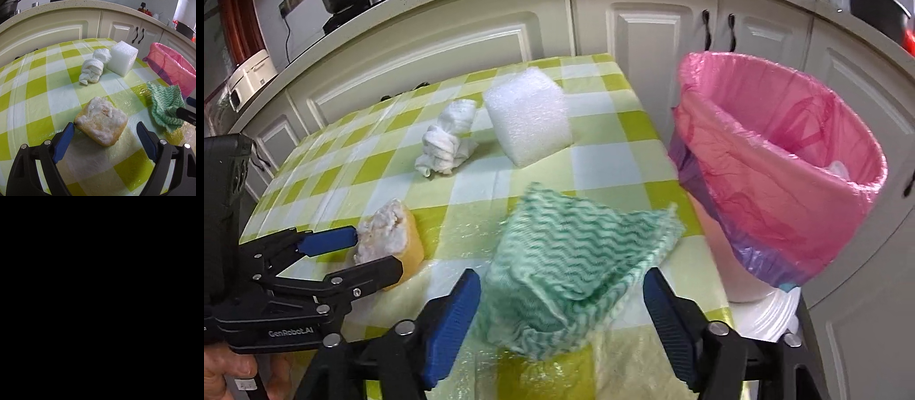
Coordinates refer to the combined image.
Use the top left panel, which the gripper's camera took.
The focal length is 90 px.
Looking at this photo, what's the depth of the spot at (54, 70)?
Options: 15 cm | 22 cm
=> 22 cm
What is the depth value of the white crumpled rag seen at (92, 70)?
Options: 30 cm | 17 cm | 10 cm | 6 cm
=> 17 cm
Looking at this photo, what's the depth of the yellow-green checked cover seen at (35, 84)?
Options: 12 cm | 18 cm
=> 18 cm
Please tell me the depth of the spot at (176, 125) as seen from the camera.
Options: 5 cm | 19 cm | 12 cm | 8 cm
=> 12 cm
Could you check if the dirty yellow sponge seen at (101, 122) is closer to the camera than 19 cm?
Options: Yes | No
=> Yes
